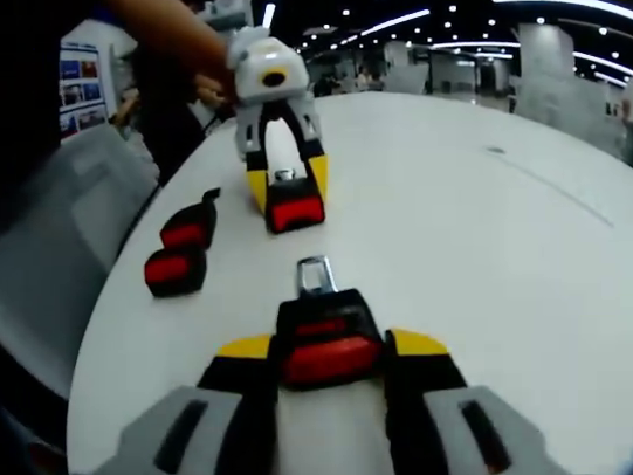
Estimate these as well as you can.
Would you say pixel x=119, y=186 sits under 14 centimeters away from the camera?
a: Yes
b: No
b

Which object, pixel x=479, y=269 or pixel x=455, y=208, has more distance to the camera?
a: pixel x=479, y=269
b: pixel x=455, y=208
b

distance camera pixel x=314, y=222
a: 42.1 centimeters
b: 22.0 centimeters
b

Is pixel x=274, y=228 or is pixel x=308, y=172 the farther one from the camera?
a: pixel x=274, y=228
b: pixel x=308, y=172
b

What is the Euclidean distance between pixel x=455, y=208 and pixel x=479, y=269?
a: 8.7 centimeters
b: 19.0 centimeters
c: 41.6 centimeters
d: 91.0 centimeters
a

